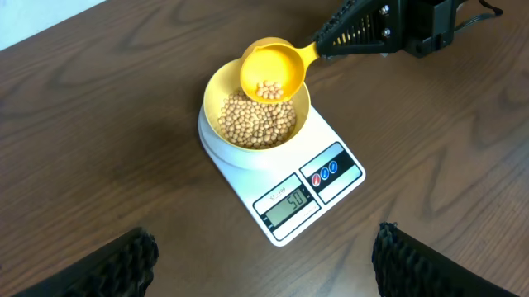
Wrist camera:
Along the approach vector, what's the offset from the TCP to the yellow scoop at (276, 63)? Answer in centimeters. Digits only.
20.9
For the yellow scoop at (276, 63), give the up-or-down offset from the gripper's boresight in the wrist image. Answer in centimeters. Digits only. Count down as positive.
-3.1
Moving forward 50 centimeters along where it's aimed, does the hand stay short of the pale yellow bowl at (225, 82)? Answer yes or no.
no
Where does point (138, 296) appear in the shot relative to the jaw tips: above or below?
below
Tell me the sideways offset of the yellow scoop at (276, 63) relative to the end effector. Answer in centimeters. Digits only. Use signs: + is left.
-0.9
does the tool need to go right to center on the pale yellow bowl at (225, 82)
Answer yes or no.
no
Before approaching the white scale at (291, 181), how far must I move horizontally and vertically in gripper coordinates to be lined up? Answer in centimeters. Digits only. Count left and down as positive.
[-3.0, 11.2]
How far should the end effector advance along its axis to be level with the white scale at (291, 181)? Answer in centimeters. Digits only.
21.4
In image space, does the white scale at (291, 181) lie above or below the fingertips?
above
